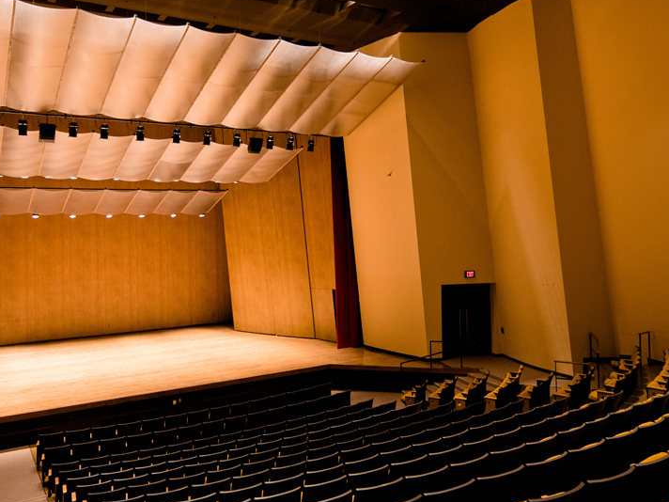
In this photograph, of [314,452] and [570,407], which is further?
[570,407]

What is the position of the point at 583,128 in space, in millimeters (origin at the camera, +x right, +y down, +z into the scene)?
(5244, -2632, 12132)

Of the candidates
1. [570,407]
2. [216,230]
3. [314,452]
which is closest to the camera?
[314,452]

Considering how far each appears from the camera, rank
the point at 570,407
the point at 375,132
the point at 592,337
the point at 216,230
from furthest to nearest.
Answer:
the point at 216,230, the point at 375,132, the point at 592,337, the point at 570,407

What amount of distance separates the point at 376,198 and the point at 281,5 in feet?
17.2

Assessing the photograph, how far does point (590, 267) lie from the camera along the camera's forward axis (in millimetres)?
12002

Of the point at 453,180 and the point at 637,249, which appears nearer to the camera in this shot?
the point at 637,249

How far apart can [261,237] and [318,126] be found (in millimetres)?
5818

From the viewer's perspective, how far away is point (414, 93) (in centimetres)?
1332

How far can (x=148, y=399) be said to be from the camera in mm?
10781

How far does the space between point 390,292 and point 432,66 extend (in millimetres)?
5687

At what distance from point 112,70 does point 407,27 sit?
714cm

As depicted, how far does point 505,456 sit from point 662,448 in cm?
129

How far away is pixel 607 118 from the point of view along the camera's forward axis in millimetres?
11680

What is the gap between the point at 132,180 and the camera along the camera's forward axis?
15042 millimetres

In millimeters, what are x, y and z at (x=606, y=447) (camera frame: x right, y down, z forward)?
(2074, 1500, 4478)

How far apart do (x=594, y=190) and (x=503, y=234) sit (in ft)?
6.97

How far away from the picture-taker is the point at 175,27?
9.61 meters

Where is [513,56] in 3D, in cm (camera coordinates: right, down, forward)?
(392, -432, 1247)

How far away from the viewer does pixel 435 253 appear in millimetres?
13227

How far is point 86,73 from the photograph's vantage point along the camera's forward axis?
33.3ft

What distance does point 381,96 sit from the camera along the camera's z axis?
13.6 meters

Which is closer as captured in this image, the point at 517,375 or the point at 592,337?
the point at 517,375
